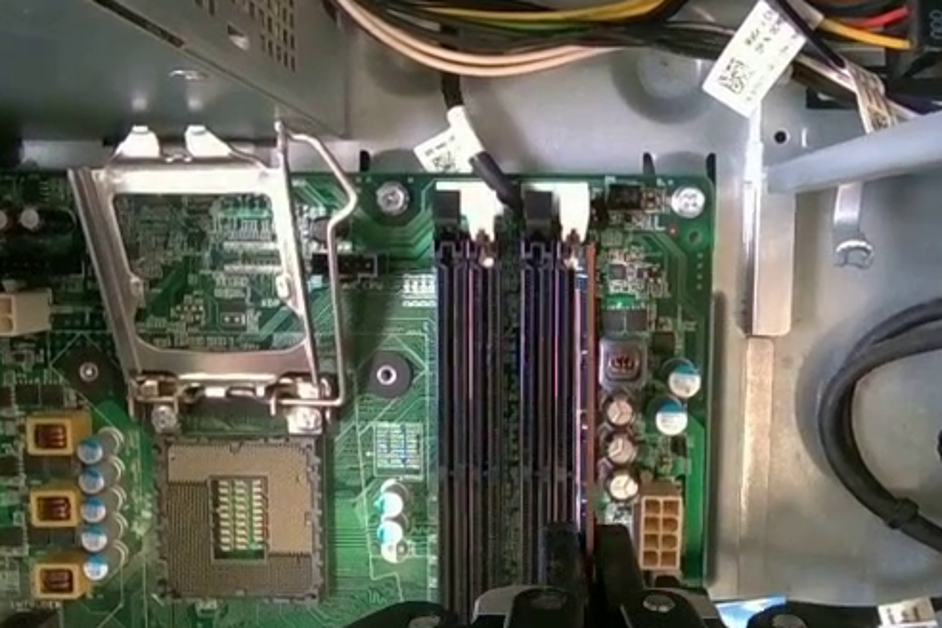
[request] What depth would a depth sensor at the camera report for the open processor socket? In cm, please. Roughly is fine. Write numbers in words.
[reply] Nineteen centimetres
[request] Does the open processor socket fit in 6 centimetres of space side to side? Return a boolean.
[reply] True
